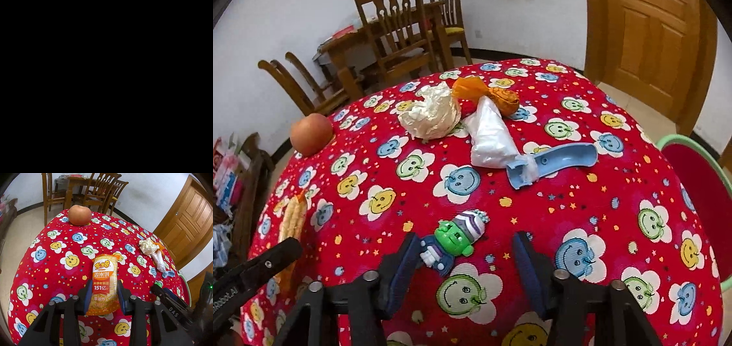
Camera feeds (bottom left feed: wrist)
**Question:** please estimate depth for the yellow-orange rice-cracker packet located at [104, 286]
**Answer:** About 4.2 inches.

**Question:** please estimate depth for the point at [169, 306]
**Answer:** About 3.5 inches.

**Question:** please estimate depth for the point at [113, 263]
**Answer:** About 4.9 inches.

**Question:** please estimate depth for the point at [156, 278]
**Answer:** About 7.9 inches.

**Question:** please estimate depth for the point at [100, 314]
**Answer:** About 3.7 inches.

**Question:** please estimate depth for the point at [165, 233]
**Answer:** About 53.5 inches.

